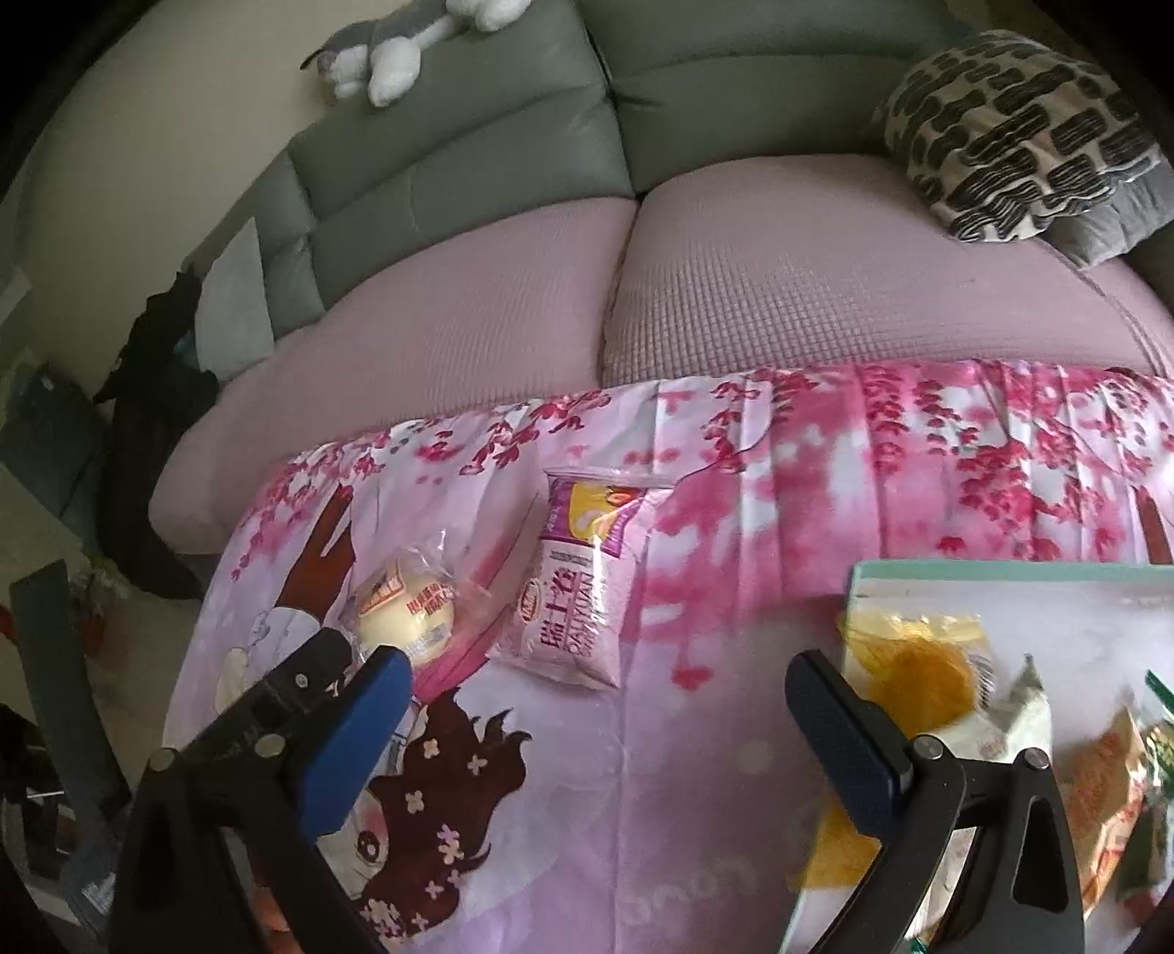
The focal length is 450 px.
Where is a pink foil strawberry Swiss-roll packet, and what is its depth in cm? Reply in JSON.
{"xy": [560, 634], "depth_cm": 18.6}
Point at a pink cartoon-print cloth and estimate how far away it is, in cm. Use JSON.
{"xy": [536, 813], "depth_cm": 16.8}
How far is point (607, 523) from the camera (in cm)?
19.8
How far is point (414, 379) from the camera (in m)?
0.433
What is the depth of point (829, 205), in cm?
34.6
